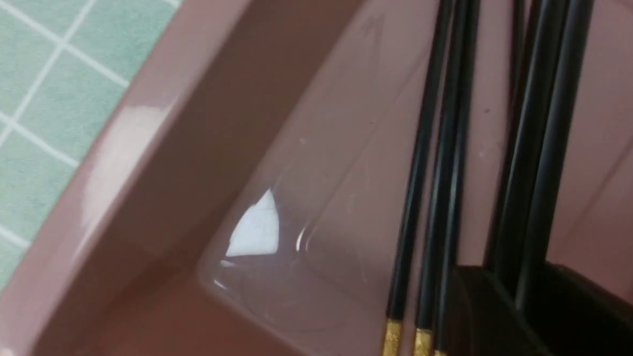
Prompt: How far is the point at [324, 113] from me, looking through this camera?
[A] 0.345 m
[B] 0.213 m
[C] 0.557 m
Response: B

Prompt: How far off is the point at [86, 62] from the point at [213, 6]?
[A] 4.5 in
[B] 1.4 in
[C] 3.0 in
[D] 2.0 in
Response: A

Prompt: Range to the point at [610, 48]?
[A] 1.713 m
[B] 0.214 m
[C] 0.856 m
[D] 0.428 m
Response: B

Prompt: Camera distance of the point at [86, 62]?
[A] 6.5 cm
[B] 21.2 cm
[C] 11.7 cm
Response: B

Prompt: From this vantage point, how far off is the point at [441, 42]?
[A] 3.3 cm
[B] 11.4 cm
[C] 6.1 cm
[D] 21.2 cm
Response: D

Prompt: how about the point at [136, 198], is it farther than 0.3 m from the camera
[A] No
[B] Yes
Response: A

